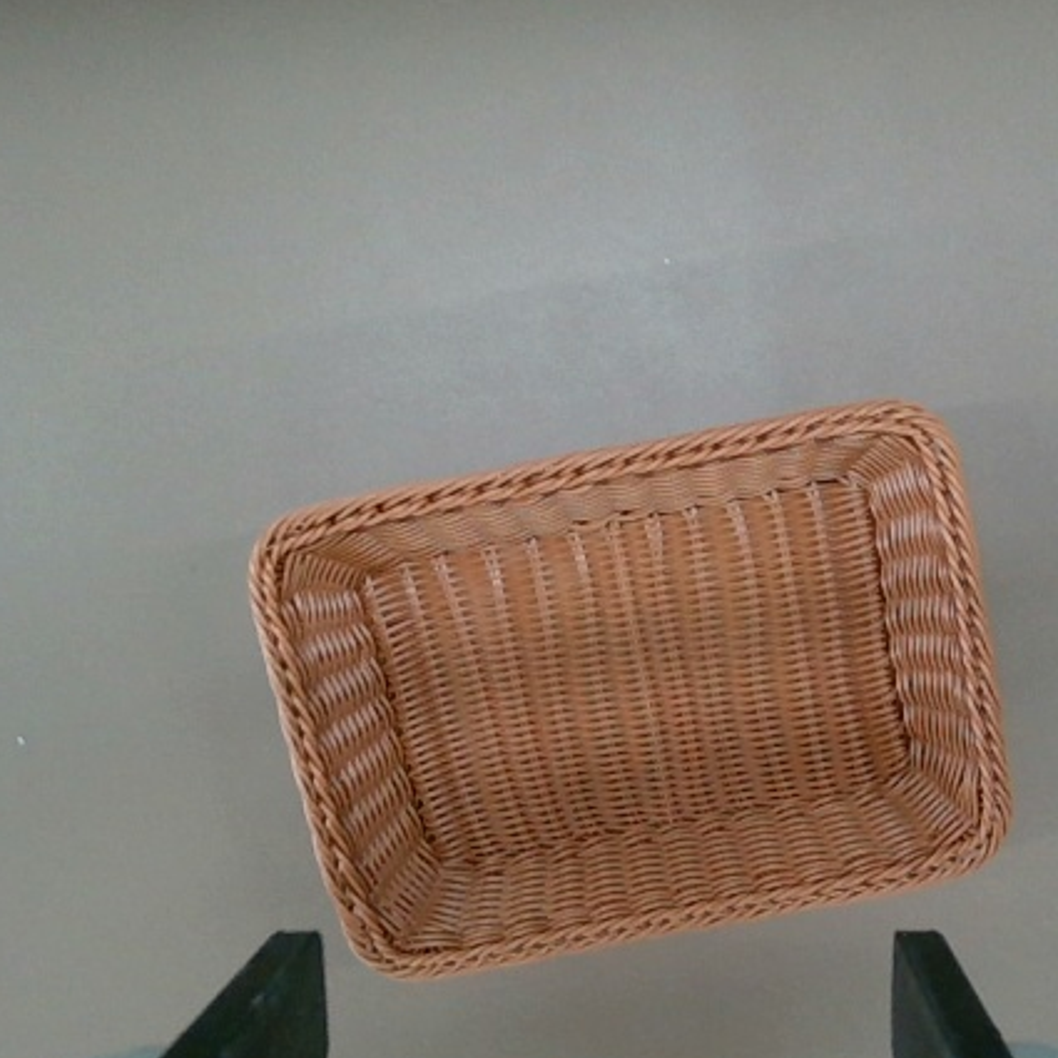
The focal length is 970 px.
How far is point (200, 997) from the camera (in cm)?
52.5
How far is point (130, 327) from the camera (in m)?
0.464
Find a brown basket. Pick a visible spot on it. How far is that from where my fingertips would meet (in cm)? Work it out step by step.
Where the fingertips would meet: at (611, 953), depth ≈ 16.4 cm
Brown basket: at (616, 469), depth ≈ 42.4 cm
Forward = object depth − fingertip depth = 42.4 − 16.4 = 26.0 cm
Right of the fingertips ≈ -1.4 cm
Down from the fingertips ≈ -11.4 cm
Straight-line distance = √(forward² + right² + down²) = √(26.0² + (-1.4)² + (-11.4)²) = 28.4 cm
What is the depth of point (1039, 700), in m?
0.512
